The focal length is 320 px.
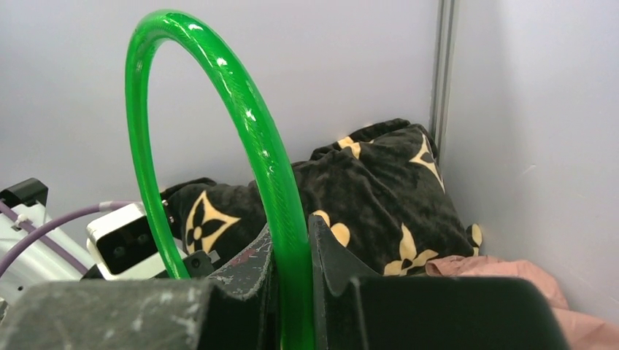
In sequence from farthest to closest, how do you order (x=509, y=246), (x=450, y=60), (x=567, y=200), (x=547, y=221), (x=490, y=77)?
(x=450, y=60) > (x=509, y=246) > (x=490, y=77) > (x=547, y=221) > (x=567, y=200)

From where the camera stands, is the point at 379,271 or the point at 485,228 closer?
the point at 379,271

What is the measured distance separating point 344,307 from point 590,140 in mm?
641

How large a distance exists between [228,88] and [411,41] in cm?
73.9

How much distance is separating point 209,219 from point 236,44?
34.6cm

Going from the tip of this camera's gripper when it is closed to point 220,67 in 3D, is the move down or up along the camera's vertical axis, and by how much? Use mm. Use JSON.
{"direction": "up", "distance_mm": 54}

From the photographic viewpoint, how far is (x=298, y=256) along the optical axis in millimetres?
98

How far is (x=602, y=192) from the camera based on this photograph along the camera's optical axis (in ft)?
1.635

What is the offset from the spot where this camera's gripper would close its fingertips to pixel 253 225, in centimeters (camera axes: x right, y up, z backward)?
(-9.9, -6.8, -43.1)

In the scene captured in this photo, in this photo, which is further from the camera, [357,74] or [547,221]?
[357,74]

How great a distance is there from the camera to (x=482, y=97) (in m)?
0.686

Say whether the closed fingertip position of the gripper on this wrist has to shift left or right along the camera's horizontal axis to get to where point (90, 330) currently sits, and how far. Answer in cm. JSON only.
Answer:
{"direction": "left", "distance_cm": 1.7}

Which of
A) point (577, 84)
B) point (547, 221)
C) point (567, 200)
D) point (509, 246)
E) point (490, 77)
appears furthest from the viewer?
point (509, 246)

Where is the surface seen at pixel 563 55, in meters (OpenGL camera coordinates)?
(0.415, 0.200, -0.510)

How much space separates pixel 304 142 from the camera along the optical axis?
75.3 centimetres

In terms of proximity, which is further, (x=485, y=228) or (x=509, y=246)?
(x=485, y=228)

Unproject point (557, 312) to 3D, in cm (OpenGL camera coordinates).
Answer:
(37.7, -20.6, -47.5)

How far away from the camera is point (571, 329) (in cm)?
46.6

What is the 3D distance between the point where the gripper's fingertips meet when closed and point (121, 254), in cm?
16.3

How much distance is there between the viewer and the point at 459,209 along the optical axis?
0.842 metres

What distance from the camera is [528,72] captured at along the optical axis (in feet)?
1.884

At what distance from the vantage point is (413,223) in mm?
637

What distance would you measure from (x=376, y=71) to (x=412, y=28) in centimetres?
12.3

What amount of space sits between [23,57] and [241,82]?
25.75 inches

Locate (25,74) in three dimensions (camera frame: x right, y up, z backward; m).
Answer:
(-0.489, 0.177, -0.538)

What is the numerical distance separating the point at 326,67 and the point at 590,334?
65.4cm

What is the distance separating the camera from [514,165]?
2.117ft
